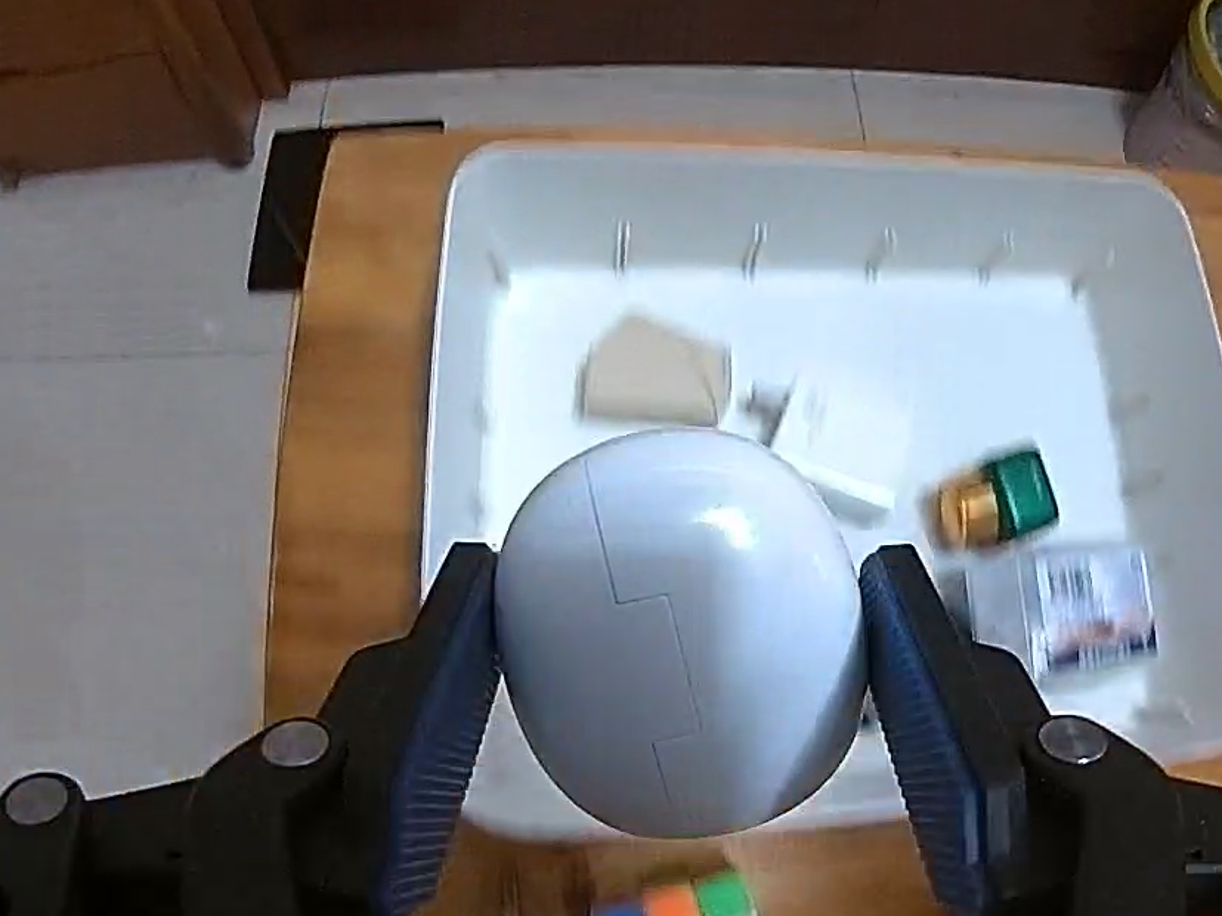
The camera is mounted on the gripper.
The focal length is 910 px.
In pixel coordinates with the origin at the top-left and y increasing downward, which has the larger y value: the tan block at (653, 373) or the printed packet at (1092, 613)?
the printed packet
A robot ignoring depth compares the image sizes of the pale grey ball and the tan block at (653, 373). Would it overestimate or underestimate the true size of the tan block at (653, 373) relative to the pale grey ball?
underestimate
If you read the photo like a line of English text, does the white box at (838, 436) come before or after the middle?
after
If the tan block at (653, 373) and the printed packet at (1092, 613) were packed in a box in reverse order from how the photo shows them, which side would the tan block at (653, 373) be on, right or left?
right
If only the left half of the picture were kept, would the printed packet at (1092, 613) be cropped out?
yes
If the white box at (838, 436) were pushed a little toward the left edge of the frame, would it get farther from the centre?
no
